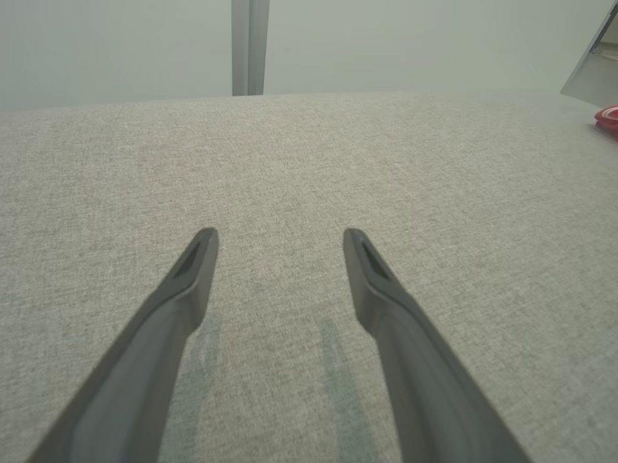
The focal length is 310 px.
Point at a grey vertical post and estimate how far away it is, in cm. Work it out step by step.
Location: (250, 45)
Endpoints: (232, 47), (266, 47)
Apparent size = 266 - 232 = 34 px
True size ~ 6.7 cm
Distance from the camera = focal length * true size / apparent size = 310 * 6.7 / 34 = 61.1 cm
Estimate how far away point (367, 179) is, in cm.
21.0
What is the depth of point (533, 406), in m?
0.12
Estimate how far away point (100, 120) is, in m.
0.26
